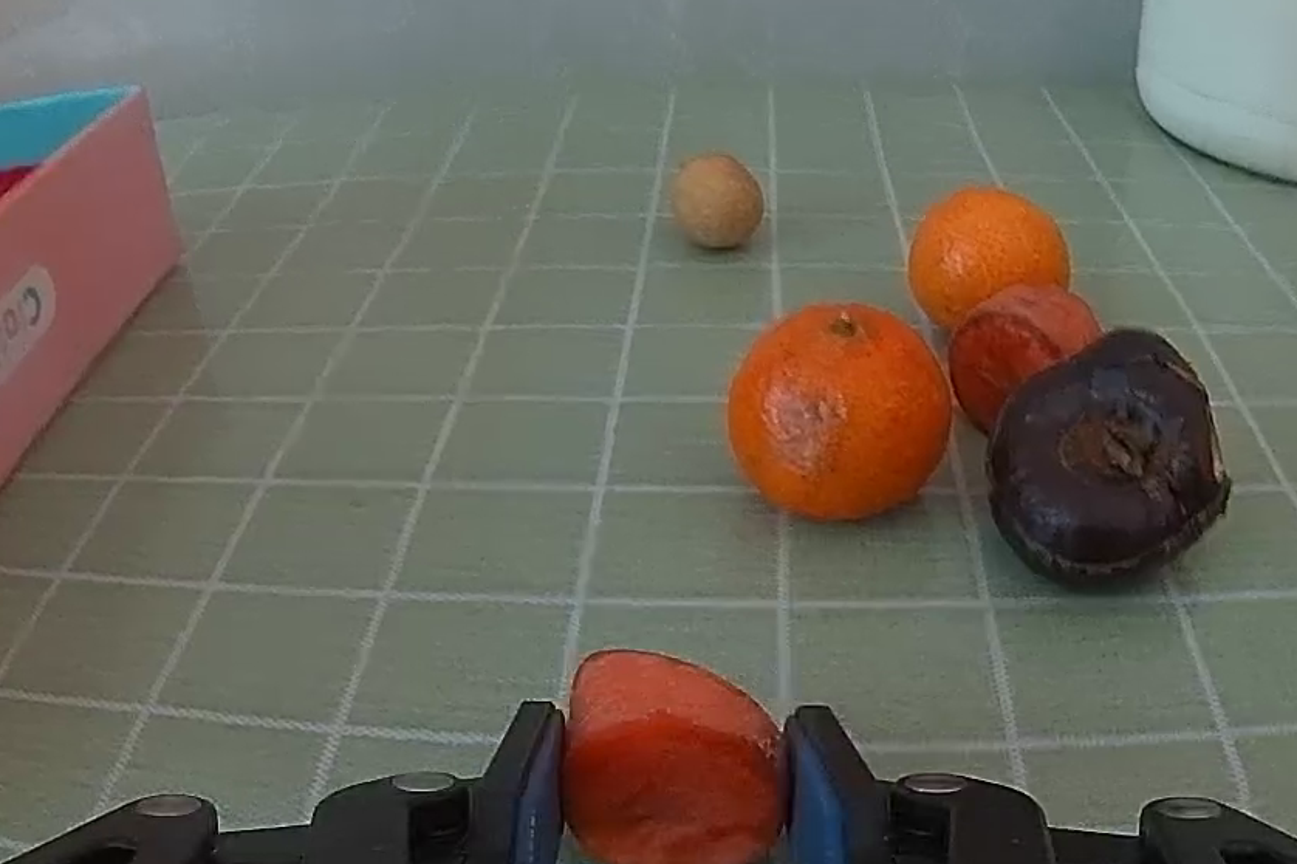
To carry the small tan round fruit at x=717, y=198 over to the dark purple fruit at x=1104, y=451, should the arm head toward the right side of the frame? yes
Would moving the dark purple fruit at x=1104, y=451 rightward in the camera view bring it horizontally closer to the small tan round fruit at x=717, y=198? no
Sorting by position in the frame with the lowest in the image listed first, which of the small tan round fruit at x=717, y=198 or the small orange fruit at x=836, y=401 comes first? the small orange fruit
To drag a selection box from the center of the small tan round fruit at x=717, y=198 to the center of the dark purple fruit at x=1104, y=451 in top-origin pixel coordinates, would the y displacement be positive or negative? positive
